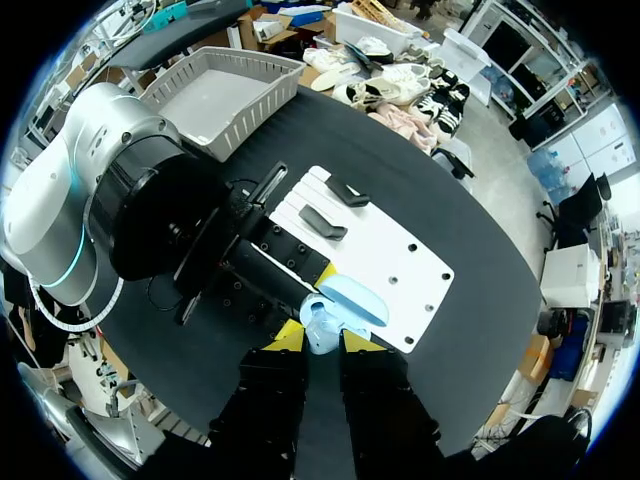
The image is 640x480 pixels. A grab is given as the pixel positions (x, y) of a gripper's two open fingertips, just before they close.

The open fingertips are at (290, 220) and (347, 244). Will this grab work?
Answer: Yes

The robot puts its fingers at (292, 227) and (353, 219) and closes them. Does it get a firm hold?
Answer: No

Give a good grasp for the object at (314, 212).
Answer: [[293, 218], [348, 235]]

